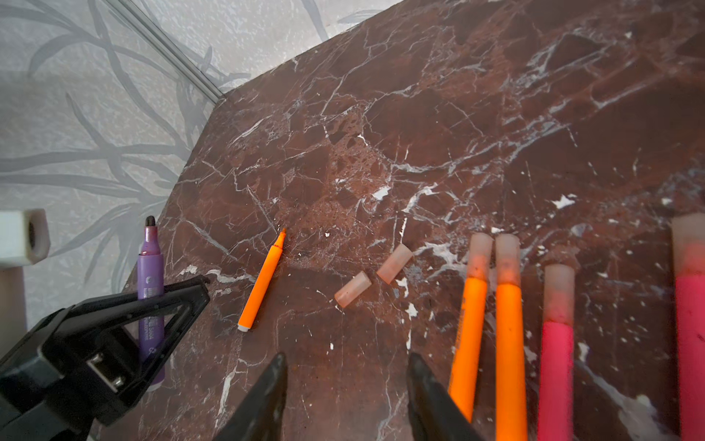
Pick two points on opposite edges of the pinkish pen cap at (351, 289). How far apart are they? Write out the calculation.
Physical size ≈ 3.6 cm
Edges: (338, 302), (367, 276)
Size in pixels = √((367 − 338)² + (302 − 276)²) = 39 px
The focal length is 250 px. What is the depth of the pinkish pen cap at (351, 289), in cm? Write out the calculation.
Distance = focal length × physical size ÷ size in pixels = 250 × 3.6 ÷ 39 = 23.1 cm
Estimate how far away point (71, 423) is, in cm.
13.2
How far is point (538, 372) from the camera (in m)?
0.159
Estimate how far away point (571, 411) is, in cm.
13.9
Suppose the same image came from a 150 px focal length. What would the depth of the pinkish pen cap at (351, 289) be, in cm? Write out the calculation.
Distance = focal length × physical size ÷ size in pixels = 150 × 3.6 ÷ 39 = 13.8 cm
